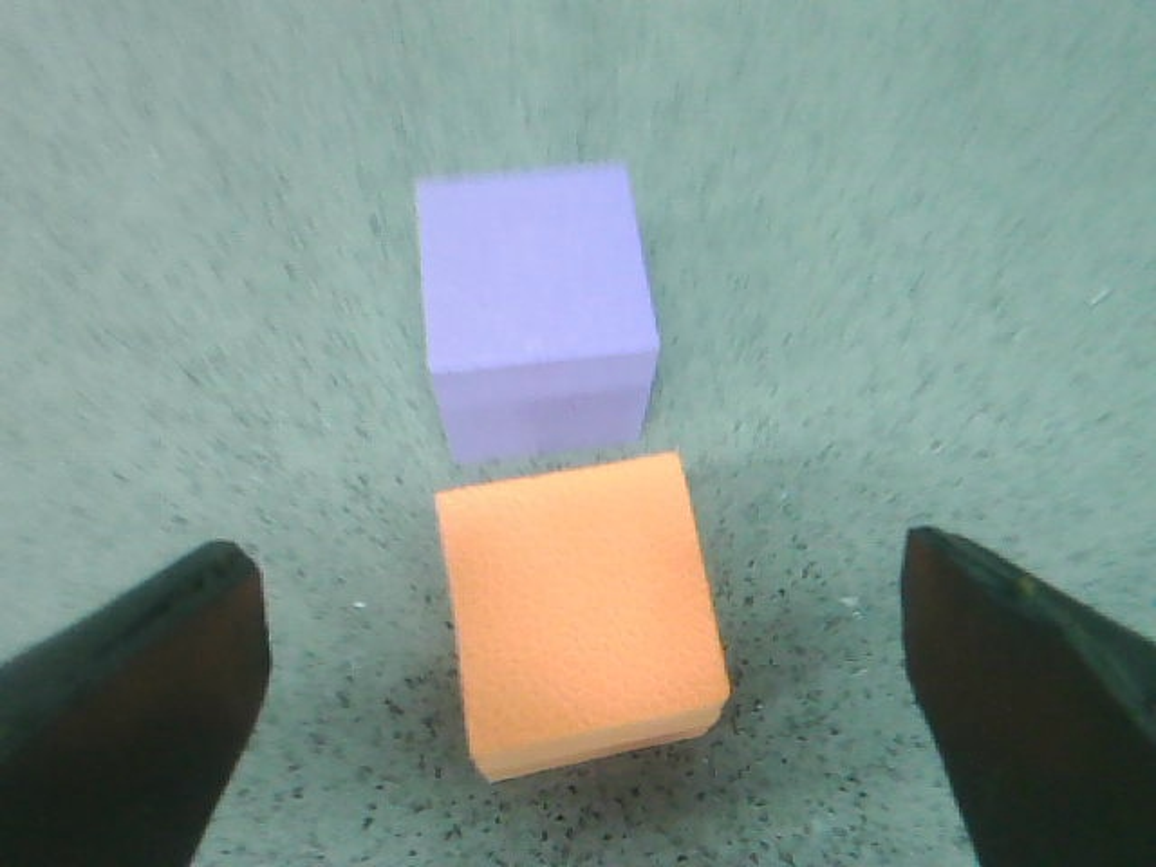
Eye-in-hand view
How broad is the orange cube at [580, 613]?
About 53 mm.
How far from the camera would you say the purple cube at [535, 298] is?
About 217 mm.
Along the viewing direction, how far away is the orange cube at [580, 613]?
About 183 mm.
